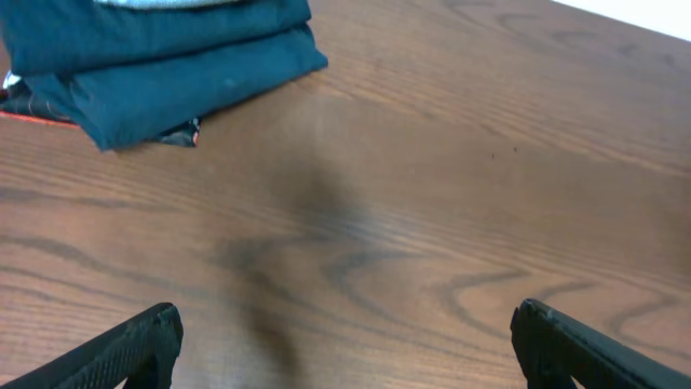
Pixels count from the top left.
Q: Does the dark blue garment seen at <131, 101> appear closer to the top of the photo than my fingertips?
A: Yes.
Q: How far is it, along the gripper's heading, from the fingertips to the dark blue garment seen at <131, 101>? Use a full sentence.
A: To be level with the dark blue garment seen at <131, 101>, the gripper must still advance 0.216 m.
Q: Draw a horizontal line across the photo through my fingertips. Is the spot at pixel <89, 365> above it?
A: No.
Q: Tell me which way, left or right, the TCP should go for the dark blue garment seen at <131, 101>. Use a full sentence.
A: For alignment with the dark blue garment seen at <131, 101>, the direction of travel is left.
